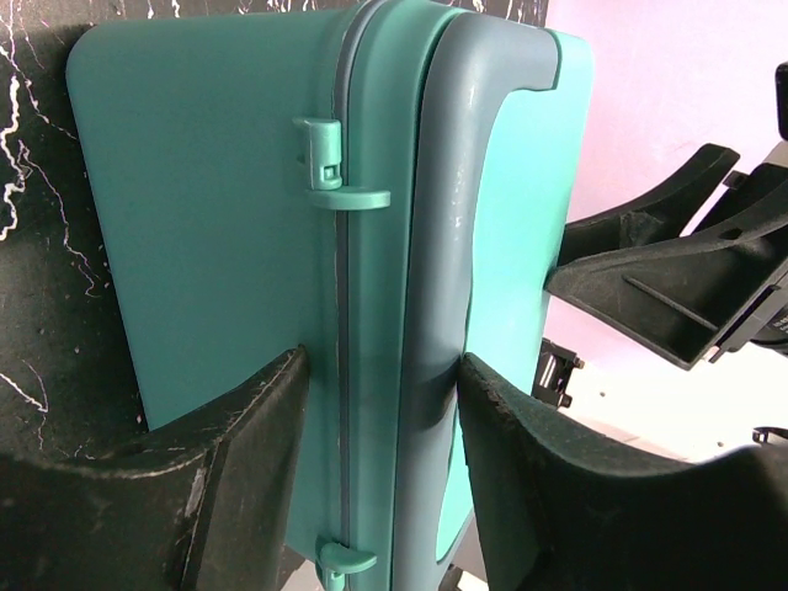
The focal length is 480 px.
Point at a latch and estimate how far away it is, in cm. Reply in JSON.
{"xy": [337, 560], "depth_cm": 16.3}
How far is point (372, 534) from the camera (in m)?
0.157
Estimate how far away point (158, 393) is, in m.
0.204
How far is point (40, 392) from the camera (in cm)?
19.0
